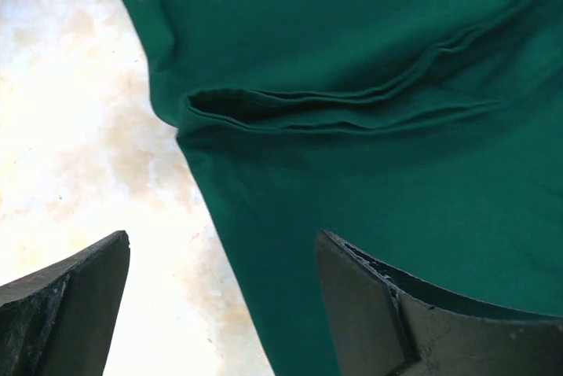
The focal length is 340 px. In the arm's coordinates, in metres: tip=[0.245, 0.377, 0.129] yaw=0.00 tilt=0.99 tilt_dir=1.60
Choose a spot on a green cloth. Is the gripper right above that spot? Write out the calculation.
Green cloth: at (366, 113)
Spot straight below the gripper: (231, 235)
Offset right in the picture ≈ 0.084 m
Offset up in the picture ≈ 0.074 m
Picture right, in the arm's axes = (cos(yaw), sin(yaw)) = (cos(0.00), sin(0.00)) = (1.000, 0.000)
Picture up, in the arm's axes = (-sin(yaw), cos(yaw)) = (0.000, 1.000)
Move = offset right × picture right + offset up × picture up = 0.084 × (1.000, 0.000) + 0.074 × (0.000, 1.000) = (0.084, 0.074) m
Target = tip + move = (0.245, 0.377) + (0.084, 0.074) = (0.329, 0.451) m
Distance to move = √(0.084² + 0.074²) = 0.112 m
Lined up (within 0.02 m)? 0.112 ≥ 0.02, so no
